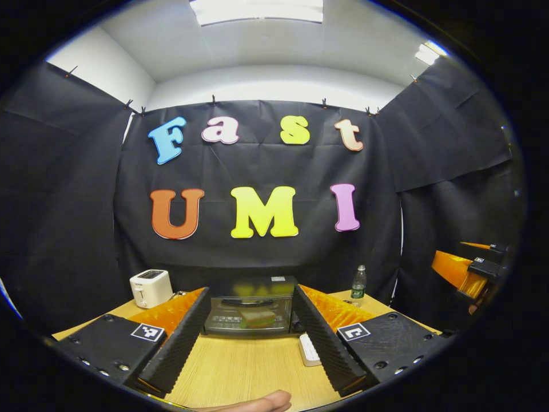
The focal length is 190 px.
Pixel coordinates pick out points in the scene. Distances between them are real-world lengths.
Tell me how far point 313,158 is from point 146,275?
3.532ft

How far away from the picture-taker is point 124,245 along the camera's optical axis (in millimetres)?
740

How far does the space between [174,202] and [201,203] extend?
0.150m

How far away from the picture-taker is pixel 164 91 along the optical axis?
3.957 ft

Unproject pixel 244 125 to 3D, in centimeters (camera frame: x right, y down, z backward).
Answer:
(-17.0, -55.4, -99.8)

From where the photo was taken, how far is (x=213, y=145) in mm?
947

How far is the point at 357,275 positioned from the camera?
0.617 m

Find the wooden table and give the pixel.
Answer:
(240, 372)

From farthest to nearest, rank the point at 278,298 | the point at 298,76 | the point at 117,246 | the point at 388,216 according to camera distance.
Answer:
1. the point at 298,76
2. the point at 388,216
3. the point at 117,246
4. the point at 278,298

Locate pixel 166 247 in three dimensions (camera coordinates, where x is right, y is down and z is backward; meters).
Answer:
(-0.540, 0.238, -0.780)

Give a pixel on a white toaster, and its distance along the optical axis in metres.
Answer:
(151, 287), 0.502 metres

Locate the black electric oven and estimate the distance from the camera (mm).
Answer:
(249, 311), 447 mm

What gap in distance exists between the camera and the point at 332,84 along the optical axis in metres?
1.133

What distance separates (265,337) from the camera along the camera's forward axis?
43.8cm

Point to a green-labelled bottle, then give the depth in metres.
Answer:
[358,282], 0.601 metres

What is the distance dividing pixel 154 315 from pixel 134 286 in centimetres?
65.4

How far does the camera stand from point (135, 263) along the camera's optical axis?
29.47 inches

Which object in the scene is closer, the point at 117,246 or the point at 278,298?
the point at 278,298

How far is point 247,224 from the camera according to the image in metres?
0.889

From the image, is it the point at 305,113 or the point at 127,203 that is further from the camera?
the point at 305,113

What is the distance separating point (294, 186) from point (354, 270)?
0.644m
